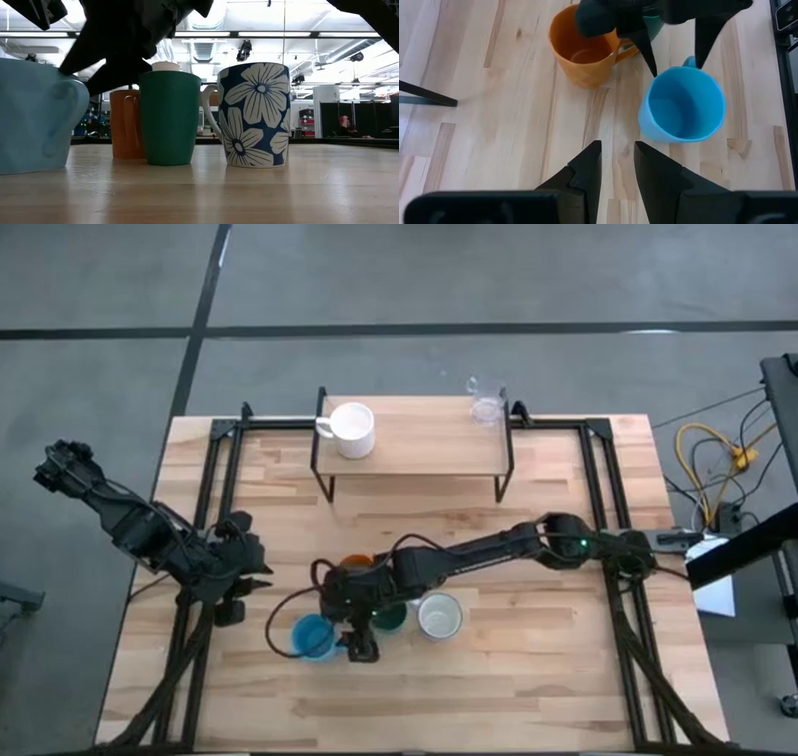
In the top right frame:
<question>Please say distance from gripper finger tip until the orange mug seen at 583,53. Report lengths in mm.</question>
<answer>253 mm</answer>
